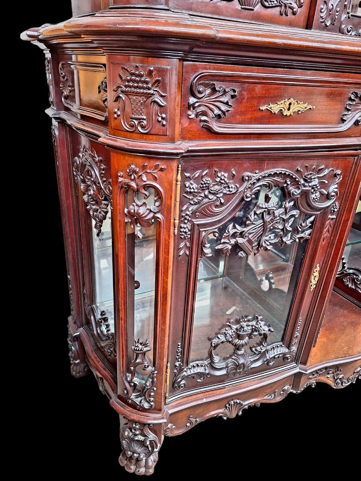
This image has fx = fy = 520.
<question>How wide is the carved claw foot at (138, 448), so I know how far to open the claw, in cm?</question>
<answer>13.4</answer>
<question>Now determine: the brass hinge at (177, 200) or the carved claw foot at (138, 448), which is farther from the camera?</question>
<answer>carved claw foot</answer>
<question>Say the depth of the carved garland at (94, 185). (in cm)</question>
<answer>167.2</answer>
